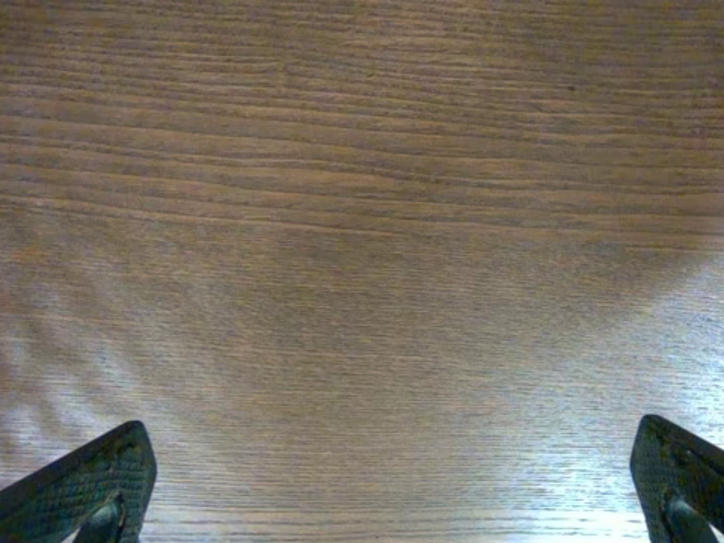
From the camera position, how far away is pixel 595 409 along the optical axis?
8.19 inches

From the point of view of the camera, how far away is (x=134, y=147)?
0.194m

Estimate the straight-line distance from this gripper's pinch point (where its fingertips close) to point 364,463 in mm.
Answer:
141

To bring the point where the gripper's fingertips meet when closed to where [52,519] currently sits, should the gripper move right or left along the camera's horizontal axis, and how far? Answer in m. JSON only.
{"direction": "left", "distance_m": 0.049}

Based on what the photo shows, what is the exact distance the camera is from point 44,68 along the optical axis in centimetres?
18.9

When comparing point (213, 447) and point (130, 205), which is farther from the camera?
point (213, 447)

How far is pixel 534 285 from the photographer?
7.69 inches

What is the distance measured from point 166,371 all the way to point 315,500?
0.298ft

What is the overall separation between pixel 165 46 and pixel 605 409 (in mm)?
230

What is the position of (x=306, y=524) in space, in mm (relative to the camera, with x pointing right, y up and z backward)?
(-26, -121, -236)

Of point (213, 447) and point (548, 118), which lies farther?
point (213, 447)

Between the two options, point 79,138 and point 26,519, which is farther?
point 79,138

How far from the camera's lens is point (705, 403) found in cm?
20.3

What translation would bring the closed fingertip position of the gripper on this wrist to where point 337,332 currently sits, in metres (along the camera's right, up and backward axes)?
(-0.016, 0.008, -0.113)

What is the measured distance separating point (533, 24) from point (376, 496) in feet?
0.689

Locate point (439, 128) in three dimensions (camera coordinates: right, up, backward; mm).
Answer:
(29, 53, -182)

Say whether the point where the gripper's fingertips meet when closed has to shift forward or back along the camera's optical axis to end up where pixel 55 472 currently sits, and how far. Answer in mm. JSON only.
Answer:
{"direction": "back", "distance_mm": 21}

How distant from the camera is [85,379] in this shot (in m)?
0.224

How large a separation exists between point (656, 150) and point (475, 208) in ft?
0.235

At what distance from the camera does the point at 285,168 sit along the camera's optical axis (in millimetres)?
191

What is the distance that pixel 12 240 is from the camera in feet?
0.686

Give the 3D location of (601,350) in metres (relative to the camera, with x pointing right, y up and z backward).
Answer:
(0.102, -0.034, -0.201)

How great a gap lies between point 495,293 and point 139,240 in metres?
0.146

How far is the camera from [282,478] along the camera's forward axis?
23.0 cm

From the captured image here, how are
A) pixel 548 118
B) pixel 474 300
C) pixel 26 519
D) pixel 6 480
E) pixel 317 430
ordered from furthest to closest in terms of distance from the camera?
1. pixel 6 480
2. pixel 317 430
3. pixel 474 300
4. pixel 548 118
5. pixel 26 519

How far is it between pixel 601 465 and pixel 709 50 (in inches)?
6.94

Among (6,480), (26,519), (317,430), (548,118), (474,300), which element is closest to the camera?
(26,519)
